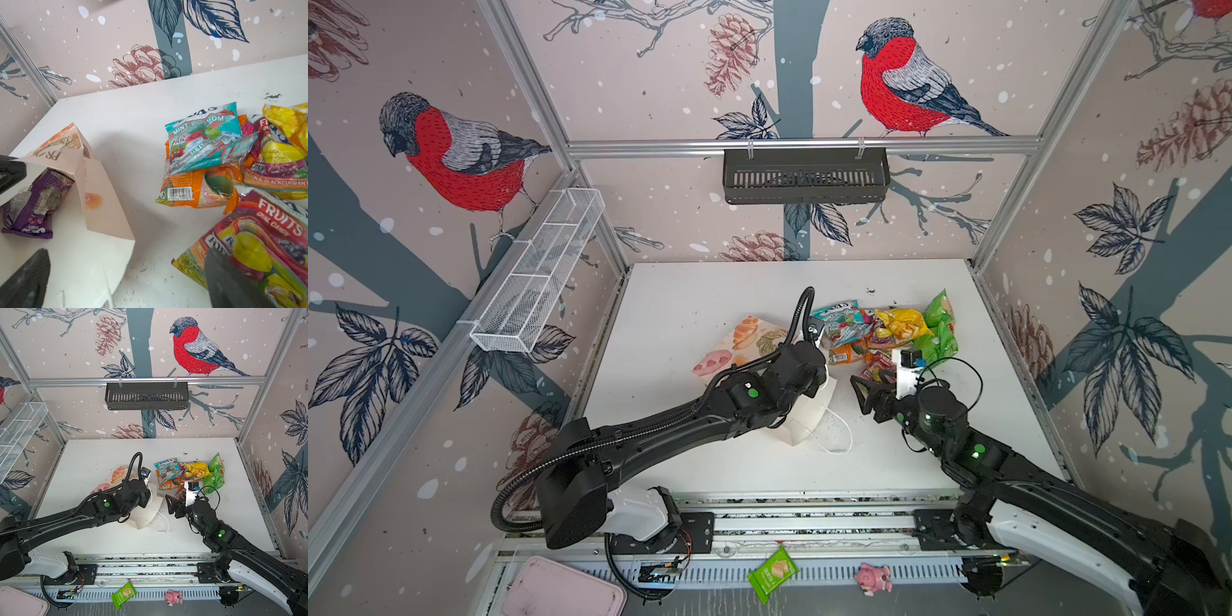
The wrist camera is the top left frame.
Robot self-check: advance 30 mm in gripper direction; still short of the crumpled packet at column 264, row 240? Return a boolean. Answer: true
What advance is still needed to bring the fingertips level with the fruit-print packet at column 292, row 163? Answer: 12.8 cm
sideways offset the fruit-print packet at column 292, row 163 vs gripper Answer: 20.0 cm right
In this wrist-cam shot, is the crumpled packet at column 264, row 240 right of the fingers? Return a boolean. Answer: true
